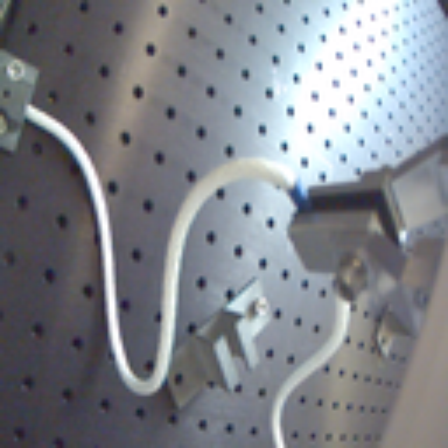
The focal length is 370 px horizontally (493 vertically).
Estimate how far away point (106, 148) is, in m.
0.212
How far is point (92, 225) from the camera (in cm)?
20.7
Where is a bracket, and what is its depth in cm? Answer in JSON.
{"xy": [208, 358], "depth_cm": 23.6}
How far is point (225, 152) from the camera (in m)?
0.269
